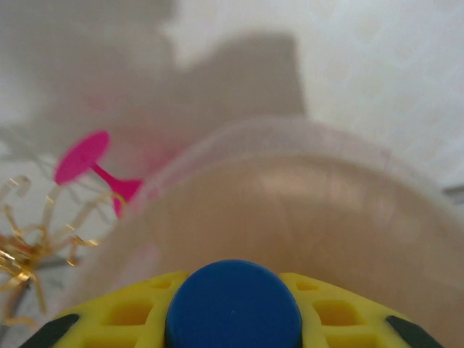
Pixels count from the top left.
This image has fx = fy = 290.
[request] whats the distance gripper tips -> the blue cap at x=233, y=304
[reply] 2.9 centimeters
